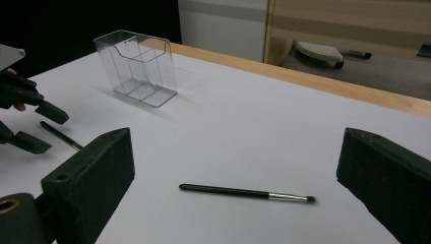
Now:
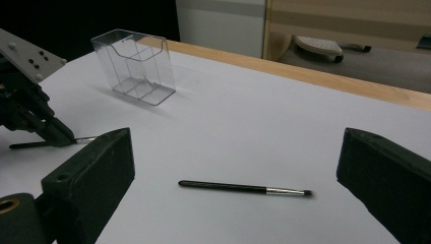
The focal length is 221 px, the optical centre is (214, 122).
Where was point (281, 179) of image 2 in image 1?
[283, 184]
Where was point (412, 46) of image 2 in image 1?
[412, 54]
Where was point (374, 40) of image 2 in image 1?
[375, 47]
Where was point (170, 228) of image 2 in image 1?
[170, 232]
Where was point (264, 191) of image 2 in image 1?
[267, 196]
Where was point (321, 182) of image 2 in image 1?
[324, 188]
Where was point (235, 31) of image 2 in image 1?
[236, 35]
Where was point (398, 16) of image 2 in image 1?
[399, 24]
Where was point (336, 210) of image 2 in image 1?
[340, 218]
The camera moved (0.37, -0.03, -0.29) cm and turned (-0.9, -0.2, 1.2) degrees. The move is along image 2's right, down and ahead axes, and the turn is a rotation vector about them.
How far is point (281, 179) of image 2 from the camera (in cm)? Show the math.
Match in image 1: (283, 184)
Lens distortion: small
With the camera's turn undone = (283, 184) rotated by (0.9, 0.2, -1.2) degrees = (285, 179)
Shift in x = 285 - 281 = 4 px, too small to triangulate
Depth: about 26.1 cm
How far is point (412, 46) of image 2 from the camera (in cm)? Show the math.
Match in image 1: (412, 54)
Lens distortion: small
With the camera's turn undone = (412, 54) rotated by (0.9, 0.2, -1.2) degrees = (413, 46)
Shift in x = 413 - 412 = 1 px, too small to triangulate
Depth: about 109.6 cm
